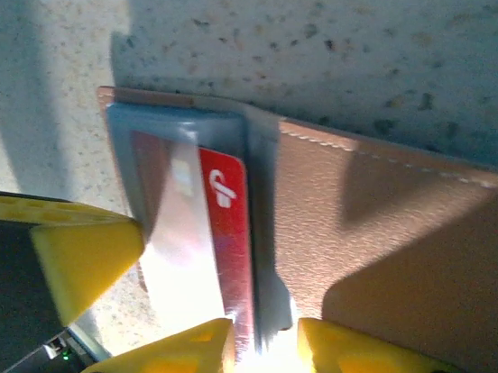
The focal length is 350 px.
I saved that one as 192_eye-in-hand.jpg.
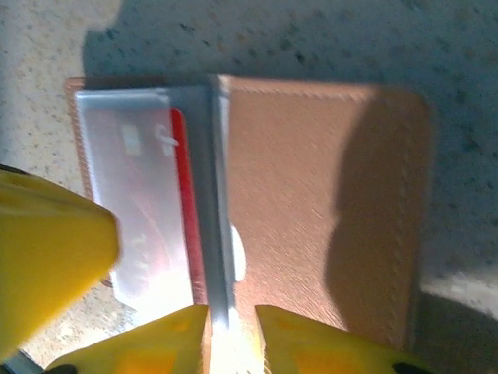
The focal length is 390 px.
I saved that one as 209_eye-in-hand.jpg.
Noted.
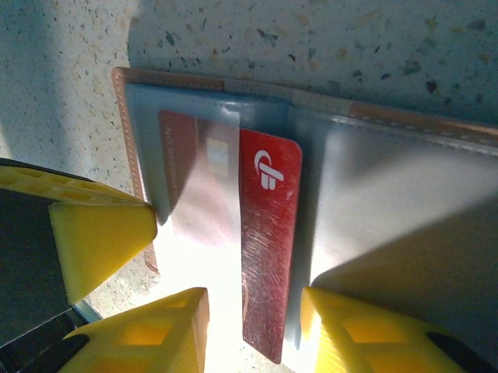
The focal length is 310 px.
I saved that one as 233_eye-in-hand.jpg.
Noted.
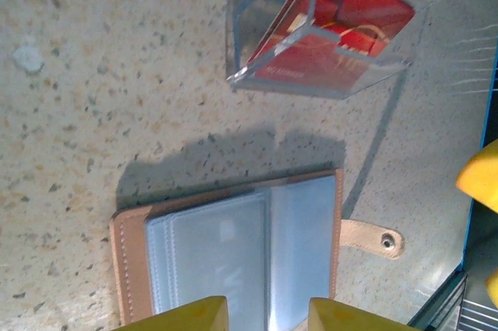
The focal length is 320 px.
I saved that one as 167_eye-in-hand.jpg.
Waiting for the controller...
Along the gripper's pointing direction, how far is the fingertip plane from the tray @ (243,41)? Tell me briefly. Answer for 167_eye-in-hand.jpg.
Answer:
Approximately 9.5 centimetres.
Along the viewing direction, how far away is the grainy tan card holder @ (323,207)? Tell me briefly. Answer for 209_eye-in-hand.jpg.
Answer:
The grainy tan card holder @ (323,207) sits about 11.1 centimetres away.
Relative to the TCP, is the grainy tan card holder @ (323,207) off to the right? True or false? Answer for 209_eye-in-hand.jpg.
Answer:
true
